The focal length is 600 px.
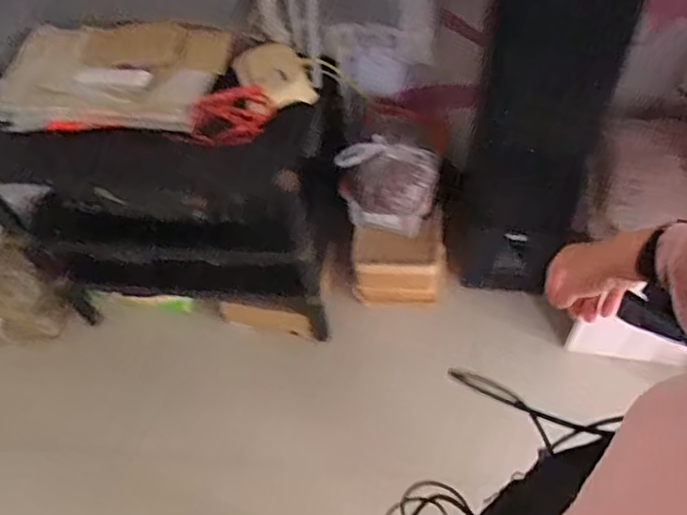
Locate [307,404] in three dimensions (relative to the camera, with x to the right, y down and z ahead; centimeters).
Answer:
(-8.2, 34.2, 144.1)

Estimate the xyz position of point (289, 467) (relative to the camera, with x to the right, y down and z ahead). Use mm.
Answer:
(-116, 459, 1357)

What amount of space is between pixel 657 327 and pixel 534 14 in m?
0.970

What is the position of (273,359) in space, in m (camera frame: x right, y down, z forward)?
(-0.172, 0.254, 1.535)

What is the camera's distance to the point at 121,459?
1438 millimetres

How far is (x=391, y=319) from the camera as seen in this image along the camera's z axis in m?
1.530

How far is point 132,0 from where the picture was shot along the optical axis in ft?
4.008

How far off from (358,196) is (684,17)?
2.577 ft

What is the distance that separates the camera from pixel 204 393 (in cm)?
153.9

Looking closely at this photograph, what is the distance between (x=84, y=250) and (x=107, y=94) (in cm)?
38.6

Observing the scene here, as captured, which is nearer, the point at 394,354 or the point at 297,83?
the point at 297,83

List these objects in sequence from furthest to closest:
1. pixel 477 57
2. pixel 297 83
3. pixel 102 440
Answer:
pixel 102 440 > pixel 477 57 > pixel 297 83

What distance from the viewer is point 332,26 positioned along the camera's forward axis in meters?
1.205

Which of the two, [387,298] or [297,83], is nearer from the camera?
[297,83]

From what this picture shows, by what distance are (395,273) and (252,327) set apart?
39.4 centimetres

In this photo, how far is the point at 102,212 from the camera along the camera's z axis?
130.1cm

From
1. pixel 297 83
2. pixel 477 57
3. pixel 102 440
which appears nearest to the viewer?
pixel 297 83

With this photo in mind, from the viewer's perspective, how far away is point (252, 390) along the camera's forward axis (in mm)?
1513

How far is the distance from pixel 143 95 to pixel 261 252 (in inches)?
15.22

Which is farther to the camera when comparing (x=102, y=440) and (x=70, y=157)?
(x=102, y=440)

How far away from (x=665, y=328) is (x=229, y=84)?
902 mm

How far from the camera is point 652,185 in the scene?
118.9 centimetres

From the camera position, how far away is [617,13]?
1222 millimetres
